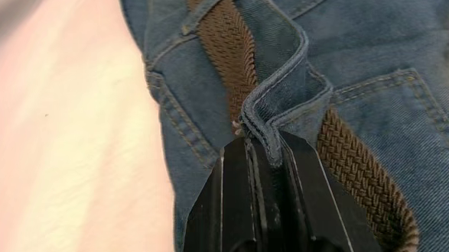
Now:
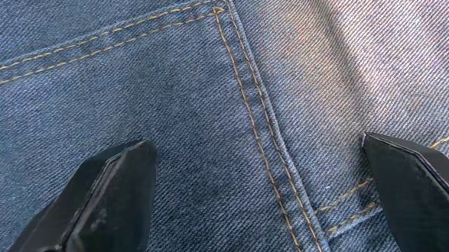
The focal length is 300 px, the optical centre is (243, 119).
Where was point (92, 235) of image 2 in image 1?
on the gripper
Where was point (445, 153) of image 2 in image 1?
out of view
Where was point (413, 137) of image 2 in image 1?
out of view
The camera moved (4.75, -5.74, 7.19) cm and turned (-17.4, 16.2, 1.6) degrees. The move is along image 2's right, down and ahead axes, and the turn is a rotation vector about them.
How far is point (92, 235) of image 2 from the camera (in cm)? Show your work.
Match in image 1: it moves with the camera, so can't triangulate
Estimated depth ~ 5.9 cm
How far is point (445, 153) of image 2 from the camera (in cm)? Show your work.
Match in image 1: out of view, so can't triangulate
Estimated depth ~ 9.9 cm
